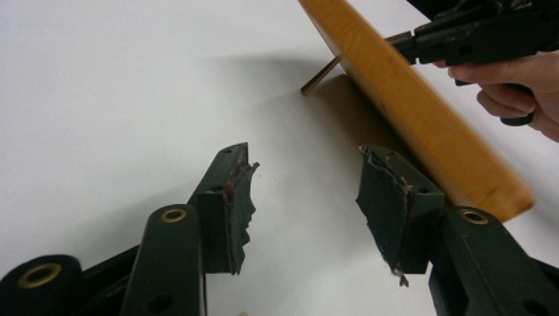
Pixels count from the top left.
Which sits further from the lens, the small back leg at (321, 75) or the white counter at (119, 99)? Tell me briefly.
The small back leg, I'd say.
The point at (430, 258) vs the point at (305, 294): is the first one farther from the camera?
No.
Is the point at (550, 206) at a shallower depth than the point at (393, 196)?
No.
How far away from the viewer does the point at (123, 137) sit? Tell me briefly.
About 6.3 inches.
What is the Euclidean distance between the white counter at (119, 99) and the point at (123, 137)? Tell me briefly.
That's roughly 1.2 inches.
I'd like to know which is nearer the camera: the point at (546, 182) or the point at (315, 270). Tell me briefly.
The point at (315, 270), I think.
